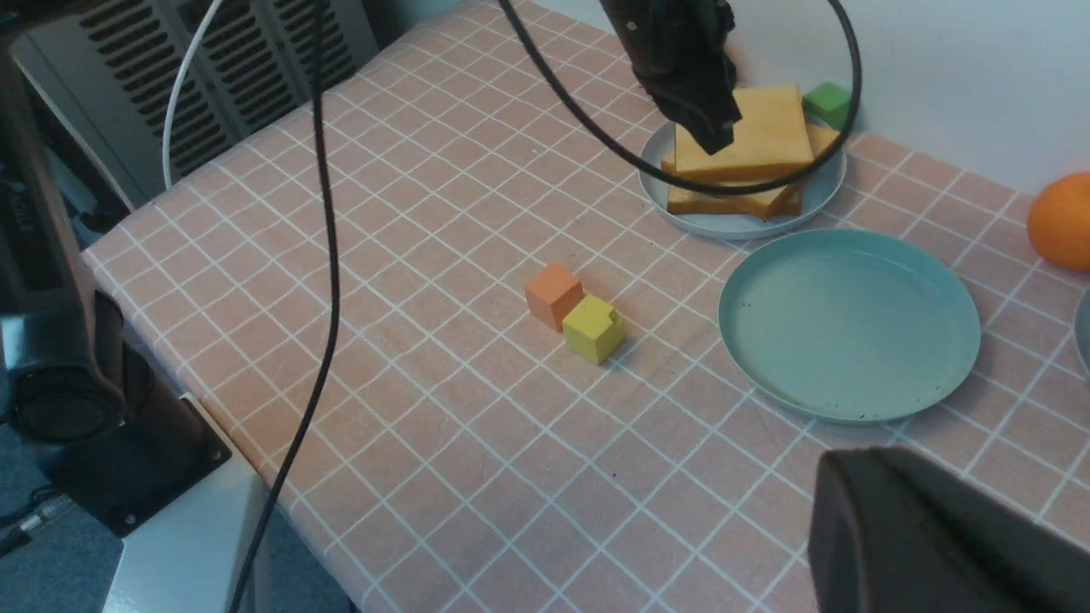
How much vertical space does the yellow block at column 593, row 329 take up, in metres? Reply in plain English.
It stands 0.038 m high.
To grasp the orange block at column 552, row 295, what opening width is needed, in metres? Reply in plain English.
0.041 m or so.
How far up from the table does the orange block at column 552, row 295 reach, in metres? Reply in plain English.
It's 0.039 m tall.
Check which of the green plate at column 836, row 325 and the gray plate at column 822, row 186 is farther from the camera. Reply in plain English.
Looks like the gray plate.
